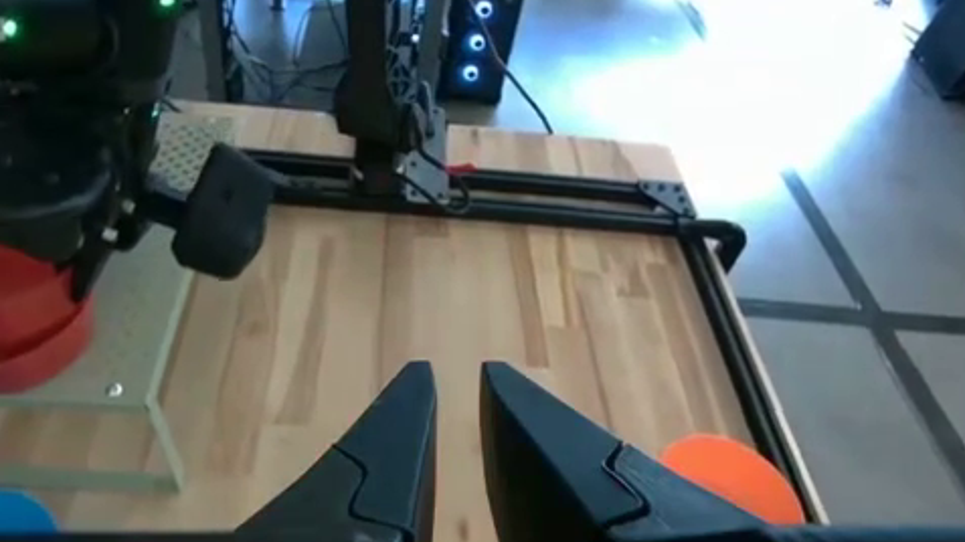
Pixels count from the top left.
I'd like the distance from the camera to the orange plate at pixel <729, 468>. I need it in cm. 54.8
